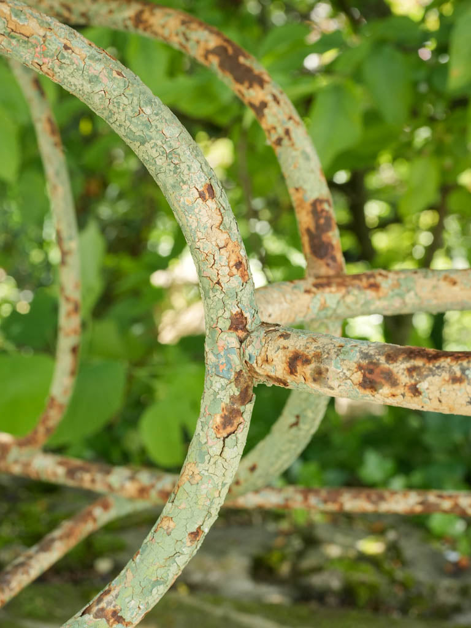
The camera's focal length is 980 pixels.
How far does the green leaf at 173,413 lie from the point of view of this shot? (in millimetres) A rough figure will do. Answer in a sentence.
The range from the camera to the green leaf at 173,413 is 895 millimetres.
Is the spot at pixel 463,62 more than 1500 millimetres from where the picture was taken? Answer yes or no.
No.
For the spot at pixel 238,408 and the rusted metal rod at 67,259, which is farther from the camera? Answer in a sentence.
Of the spot at pixel 238,408 and the rusted metal rod at 67,259, the more distant from the viewpoint is the rusted metal rod at 67,259.
Pick the nearer of the spot at pixel 251,95 and the spot at pixel 51,152. Answer in a sentence.
Checking the spot at pixel 251,95 against the spot at pixel 51,152, the one with less depth is the spot at pixel 251,95.
